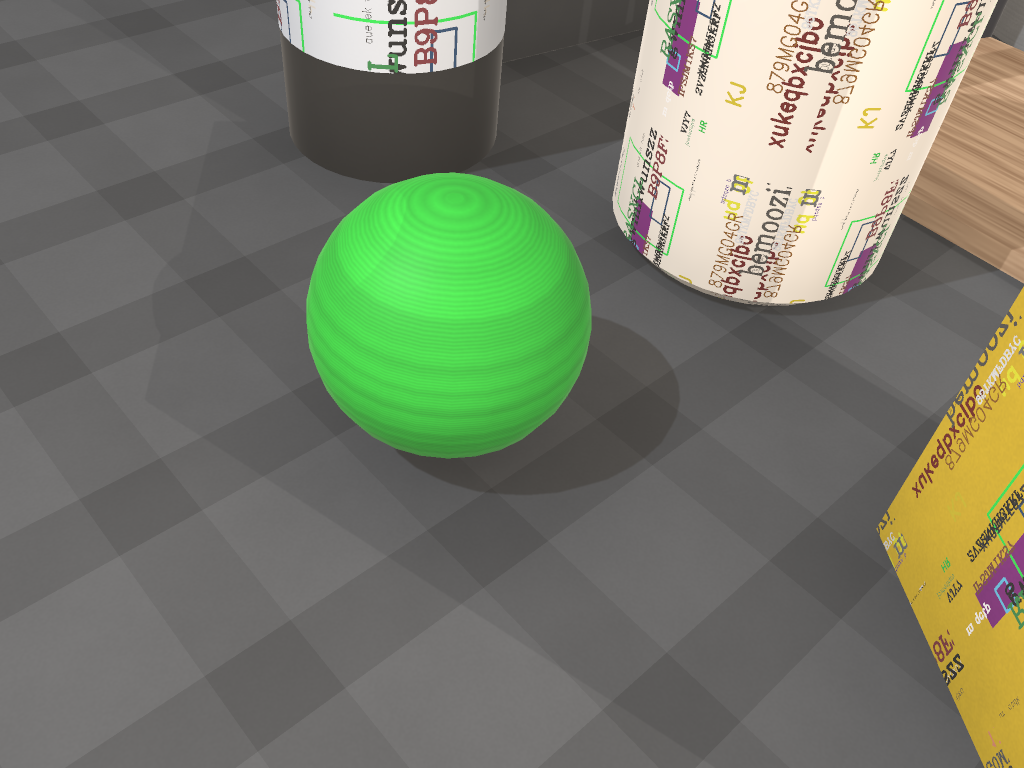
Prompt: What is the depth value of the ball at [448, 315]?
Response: 18.5 cm

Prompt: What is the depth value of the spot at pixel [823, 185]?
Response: 24.7 cm

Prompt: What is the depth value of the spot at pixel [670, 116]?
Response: 25.6 cm

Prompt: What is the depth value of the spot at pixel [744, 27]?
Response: 22.6 cm

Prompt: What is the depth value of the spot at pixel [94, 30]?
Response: 37.5 cm

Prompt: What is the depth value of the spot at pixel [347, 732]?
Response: 18.0 cm

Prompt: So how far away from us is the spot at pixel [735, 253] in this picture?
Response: 26.6 cm

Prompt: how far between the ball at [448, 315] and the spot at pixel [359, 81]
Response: 13.7 cm

